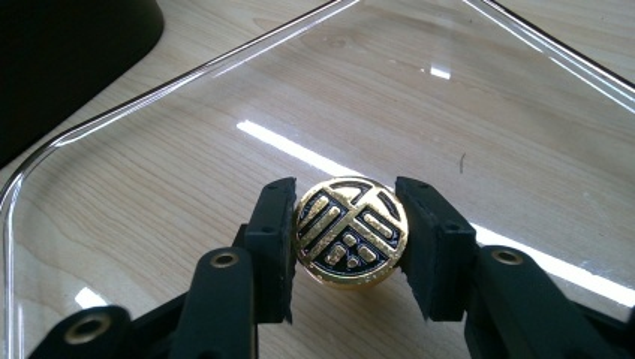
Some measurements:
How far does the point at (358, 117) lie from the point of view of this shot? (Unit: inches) approximately 6.4in
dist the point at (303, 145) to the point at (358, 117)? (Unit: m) approximately 0.032m
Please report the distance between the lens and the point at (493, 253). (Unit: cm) approximately 6.8cm
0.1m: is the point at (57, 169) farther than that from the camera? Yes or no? yes
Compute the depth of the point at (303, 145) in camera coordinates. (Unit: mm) approximately 158mm
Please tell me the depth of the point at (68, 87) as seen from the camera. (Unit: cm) approximately 17.6cm
